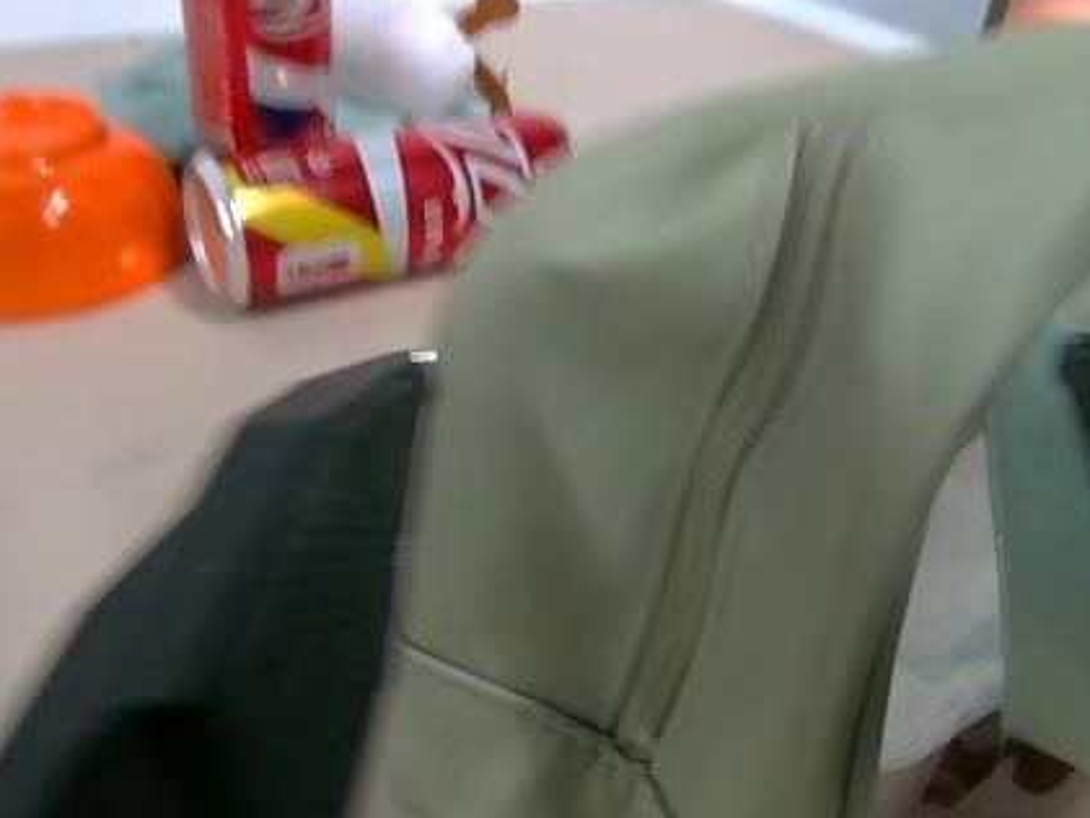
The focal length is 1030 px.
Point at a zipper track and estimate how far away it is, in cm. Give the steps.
Position in the image: (754, 389)
Opposite edges: (643, 739), (838, 130)
Size in the image = sqrt((838 - 643)**2 + (739 - 130)**2) = 639 px
Real size ~ 7.5 cm
Depth = focal length * real size / size in the image = 1030 * 7.5 / 639 = 12.1 cm
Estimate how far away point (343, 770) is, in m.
0.075
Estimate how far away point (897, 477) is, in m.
0.103
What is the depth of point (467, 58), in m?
0.466
